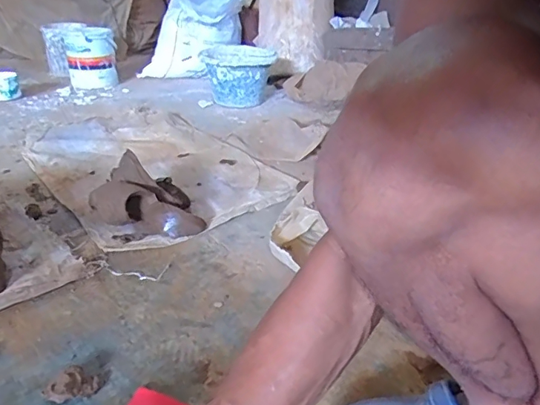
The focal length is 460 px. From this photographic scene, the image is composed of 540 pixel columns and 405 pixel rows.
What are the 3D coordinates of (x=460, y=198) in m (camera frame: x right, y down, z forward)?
(0.076, -0.002, 0.185)

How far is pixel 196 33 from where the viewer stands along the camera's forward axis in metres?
1.702

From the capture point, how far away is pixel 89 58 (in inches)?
61.67

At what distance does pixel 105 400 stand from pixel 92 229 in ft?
1.223

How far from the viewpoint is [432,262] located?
23.0 centimetres

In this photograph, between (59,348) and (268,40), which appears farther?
(268,40)

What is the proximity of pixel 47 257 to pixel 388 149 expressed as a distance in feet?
2.287

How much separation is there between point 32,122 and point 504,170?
134.9cm

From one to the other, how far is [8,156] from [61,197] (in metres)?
0.257

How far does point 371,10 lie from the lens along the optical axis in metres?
1.746

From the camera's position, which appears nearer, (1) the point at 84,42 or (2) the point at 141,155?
(2) the point at 141,155

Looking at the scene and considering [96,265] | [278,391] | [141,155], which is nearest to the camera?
[278,391]

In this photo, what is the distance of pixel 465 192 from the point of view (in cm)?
18.3

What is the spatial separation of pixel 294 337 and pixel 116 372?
1.026ft

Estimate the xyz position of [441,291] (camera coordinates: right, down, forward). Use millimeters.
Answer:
(87, 45, 234)

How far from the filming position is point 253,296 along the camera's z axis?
2.328 feet

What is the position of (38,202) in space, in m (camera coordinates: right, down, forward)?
(-0.456, -0.001, 0.911)

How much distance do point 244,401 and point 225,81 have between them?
3.884 feet

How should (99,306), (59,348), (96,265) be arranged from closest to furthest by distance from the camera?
(59,348)
(99,306)
(96,265)

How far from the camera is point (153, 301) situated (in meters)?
0.689

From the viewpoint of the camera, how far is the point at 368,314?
0.391m

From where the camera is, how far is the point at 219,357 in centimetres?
60.0
